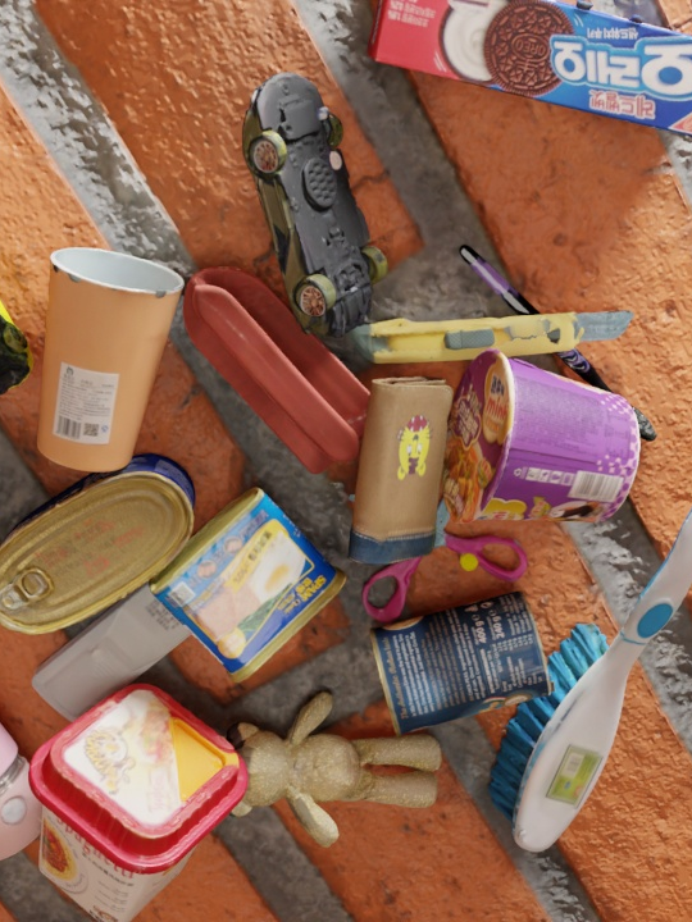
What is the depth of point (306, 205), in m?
0.69
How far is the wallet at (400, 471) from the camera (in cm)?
74.8
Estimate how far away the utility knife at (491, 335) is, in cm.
76.1
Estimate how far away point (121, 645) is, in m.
0.79
